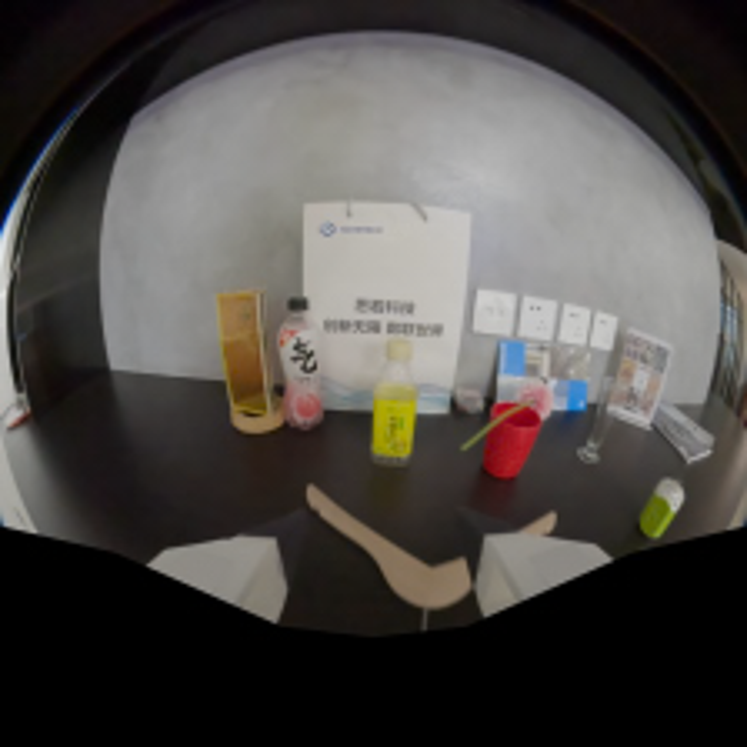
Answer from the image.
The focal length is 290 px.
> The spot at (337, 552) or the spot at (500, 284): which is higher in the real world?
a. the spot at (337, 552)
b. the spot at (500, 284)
b. the spot at (500, 284)
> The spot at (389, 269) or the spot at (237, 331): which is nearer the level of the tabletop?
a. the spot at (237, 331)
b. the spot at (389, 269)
a. the spot at (237, 331)
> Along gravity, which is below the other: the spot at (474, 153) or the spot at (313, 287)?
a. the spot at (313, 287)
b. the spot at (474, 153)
a. the spot at (313, 287)
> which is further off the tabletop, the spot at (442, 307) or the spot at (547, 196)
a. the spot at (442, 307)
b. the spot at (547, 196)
b. the spot at (547, 196)
